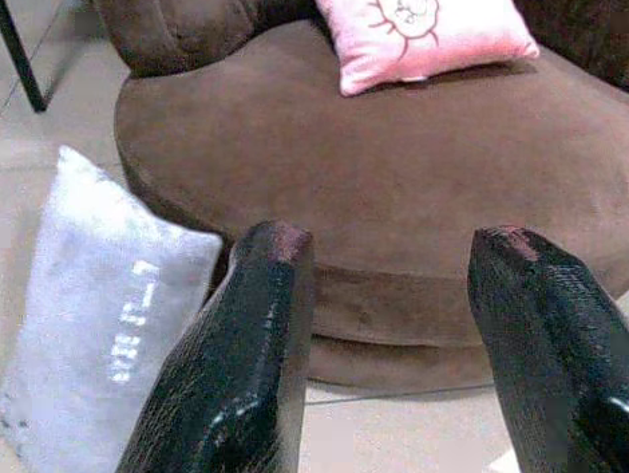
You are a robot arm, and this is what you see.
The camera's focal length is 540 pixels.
What distance is the surface at (332,394) from the camera at in cm?
around 81.1 centimetres
depth of the surface at (535,339)
Answer in cm.
around 7.1 centimetres
What's the camera depth reading for the surface at (387,346) in cm?
around 67.8 centimetres
So how far away from us is the surface at (463,153) in this picture in cm?
around 57.6 centimetres
